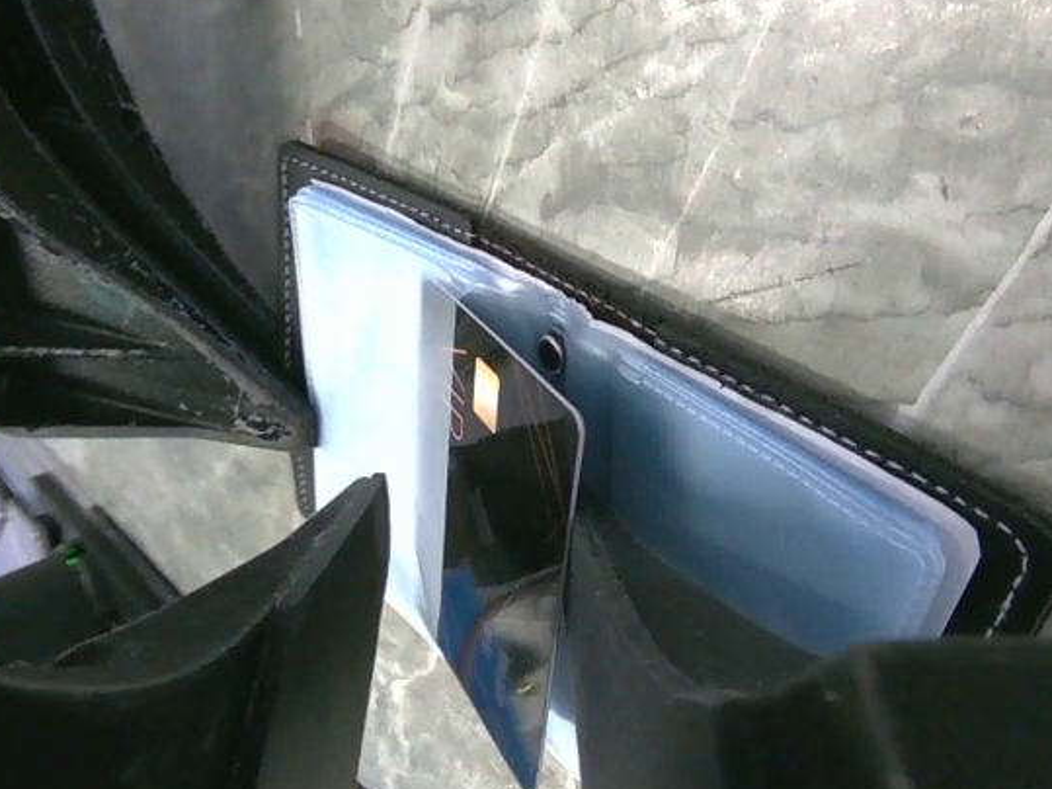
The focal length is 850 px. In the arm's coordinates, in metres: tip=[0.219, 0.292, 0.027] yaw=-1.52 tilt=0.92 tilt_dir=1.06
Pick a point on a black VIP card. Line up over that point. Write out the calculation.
Black VIP card: at (516, 424)
Going straight down, the gripper lands at: (498, 484)
Offset right in the picture ≈ 0.004 m
Offset up in the picture ≈ 0.014 m
Picture right, in the arm's axes = (cos(yaw), sin(yaw)) = (cos(-1.52), sin(-1.52)) = (0.051, -0.999)
Picture up, in the arm's axes = (-sin(yaw), cos(yaw)) = (0.999, 0.051)
Move = offset right · picture right + offset up · picture up = 0.004 · (0.051, -0.999) + 0.014 · (0.999, 0.051) = (0.014, -0.003) m
New position = tip + move = (0.219, 0.292) + (0.014, -0.003) = (0.233, 0.289) m
Distance to move = √(0.014² + (-0.003)²) = 0.014 m
Lined up already (within 0.02 m)? 0.014 < 0.02, so yes
